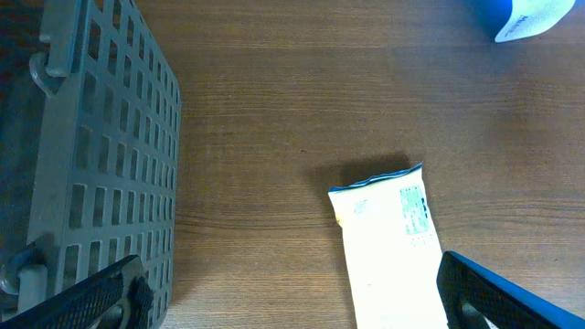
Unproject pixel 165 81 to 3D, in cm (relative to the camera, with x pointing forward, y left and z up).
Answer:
(35.8, 15.6, 10.1)

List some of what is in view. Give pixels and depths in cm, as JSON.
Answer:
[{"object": "pouch", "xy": [388, 247], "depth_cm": 37.6}, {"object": "basket", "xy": [91, 137], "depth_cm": 19.8}]

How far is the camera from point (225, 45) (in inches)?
17.97

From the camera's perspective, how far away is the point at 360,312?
377mm

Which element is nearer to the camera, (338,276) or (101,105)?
(101,105)

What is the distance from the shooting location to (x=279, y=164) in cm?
42.5

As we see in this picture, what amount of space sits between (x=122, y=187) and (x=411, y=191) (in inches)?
12.83

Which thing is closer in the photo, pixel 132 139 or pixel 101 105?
pixel 101 105

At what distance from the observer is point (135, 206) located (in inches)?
10.69

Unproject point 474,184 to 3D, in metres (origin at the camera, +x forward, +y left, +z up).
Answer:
(0.419, -0.256, -0.026)

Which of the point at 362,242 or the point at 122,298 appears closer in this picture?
the point at 122,298

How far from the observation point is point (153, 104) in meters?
0.32

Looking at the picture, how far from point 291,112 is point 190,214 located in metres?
0.20

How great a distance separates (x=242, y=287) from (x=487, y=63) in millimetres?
488

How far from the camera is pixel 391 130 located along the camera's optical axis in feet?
1.42

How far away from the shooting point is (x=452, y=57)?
451 millimetres

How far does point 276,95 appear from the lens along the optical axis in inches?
17.41

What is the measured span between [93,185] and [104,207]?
0.87 inches
